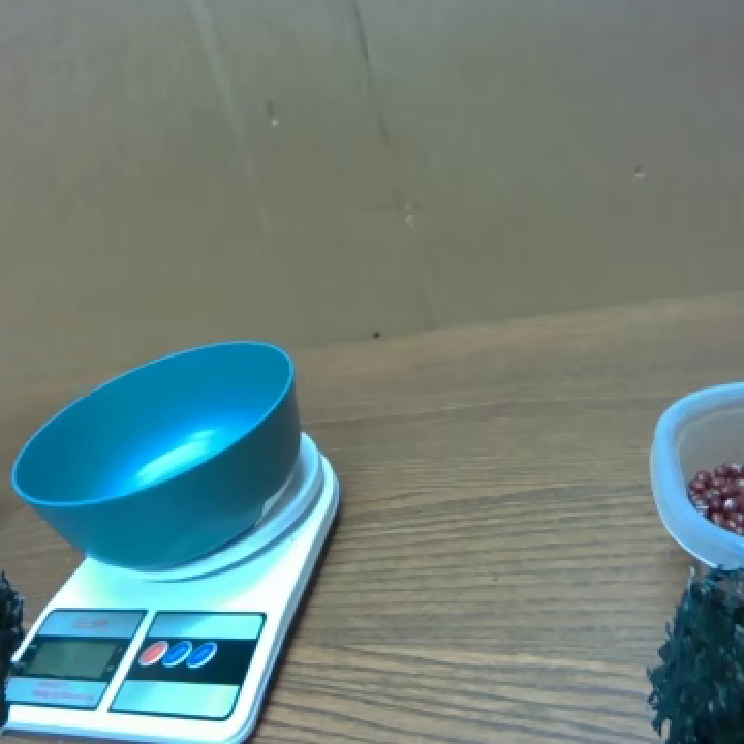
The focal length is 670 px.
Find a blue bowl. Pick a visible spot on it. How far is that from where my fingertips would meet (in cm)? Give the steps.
Where the fingertips would meet: pixel (348, 615), depth ≈ 9.5 cm
Blue bowl: pixel (110, 472), depth ≈ 43.9 cm
Ahead = object depth - fingertip depth = 43.9 - 9.5 = 34.4 cm
Right of the fingertips ≈ -15.7 cm
Down from the fingertips ≈ 3.3 cm
Straight-line distance = sqrt(ahead^2 + right^2 + down^2) = sqrt(34.4^2 + (-15.7)^2 + 3.3^2) = 38.0 cm
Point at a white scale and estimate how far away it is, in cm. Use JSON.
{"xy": [145, 658], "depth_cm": 33.4}
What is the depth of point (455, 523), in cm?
38.9
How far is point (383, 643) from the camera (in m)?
0.326
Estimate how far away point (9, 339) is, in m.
0.823
